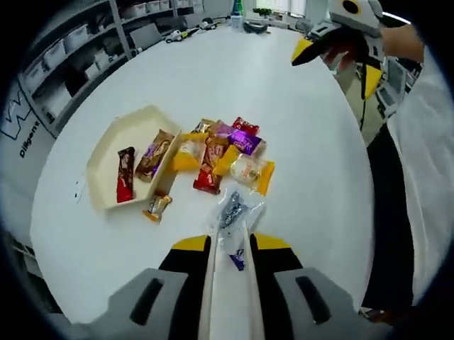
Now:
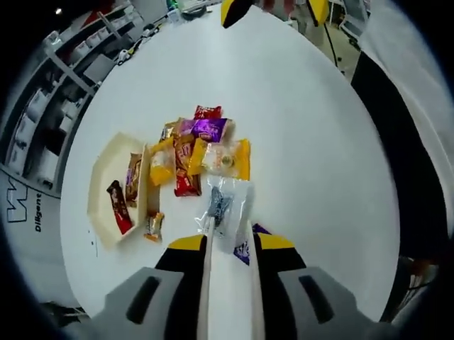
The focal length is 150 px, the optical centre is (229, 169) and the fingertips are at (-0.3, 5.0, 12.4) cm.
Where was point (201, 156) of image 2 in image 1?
[231, 162]
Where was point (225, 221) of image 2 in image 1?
[236, 224]
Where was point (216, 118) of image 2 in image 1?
[252, 135]
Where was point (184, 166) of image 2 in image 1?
[212, 163]
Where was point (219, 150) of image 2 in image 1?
[249, 163]
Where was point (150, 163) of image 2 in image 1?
[179, 147]
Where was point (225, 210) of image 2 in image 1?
[239, 215]
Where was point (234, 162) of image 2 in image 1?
[257, 177]
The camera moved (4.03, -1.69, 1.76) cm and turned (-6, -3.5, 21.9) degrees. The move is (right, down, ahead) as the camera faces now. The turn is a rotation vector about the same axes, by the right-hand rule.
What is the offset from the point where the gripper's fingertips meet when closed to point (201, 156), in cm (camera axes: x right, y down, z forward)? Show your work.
Same point in image 1: (231, 162)
Lens distortion: small
Corrected for the turn = (231, 162) rotated by (6, 3.5, -21.9) degrees = (234, 144)
Disparity in x = 234 - 201 = 33 px
Pixels from centre = 234 - 229 = 5 px
Depth = (focal length × move right - pixels from centre × move ahead) / disparity = (150 × 4.03 - 5 × 1.76) / 33 = (604.5 - 8.8) / 33 = 595.7 / 33 = 18.1 cm
Right of the camera = (x - centre x) × depth / focal length = (201 - 229) × 18.1 / 150 = -3.4 cm
Down from the camera = (y - centre y) × depth / focal length = (156 - 169) × 18.1 / 150 = -1.6 cm
From the fingertips = (right, down, depth) - fingertips = (-3.4, -1.6, 18.1) - (-0.3, 5.0, 12.4) = (-3.1, -6.6, 5.7) cm
Between the fingers? no
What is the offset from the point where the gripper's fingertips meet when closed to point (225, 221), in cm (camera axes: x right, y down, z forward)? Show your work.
Same point in image 1: (236, 224)
Lens distortion: small
Corrected for the turn = (236, 224) rotated by (6, 3.5, -21.9) degrees = (261, 199)
Disparity in x = 261 - 225 = 36 px
Pixels from centre = 261 - 229 = 32 px
Depth = (focal length × move right - pixels from centre × move ahead) / disparity = (150 × 4.03 - 32 × 1.76) / 36 = (604.5 - 56.32) / 36 = 548.18 / 36 = 15.2 cm
Right of the camera ≈ -0.5 cm
Down from the camera ≈ 5.5 cm
From the fingertips = (right, down, depth) - fingertips = (-0.5, 5.5, 15.2) - (-0.3, 5.0, 12.4) = (-0.2, 0.5, 2.8) cm
Between the fingers? no
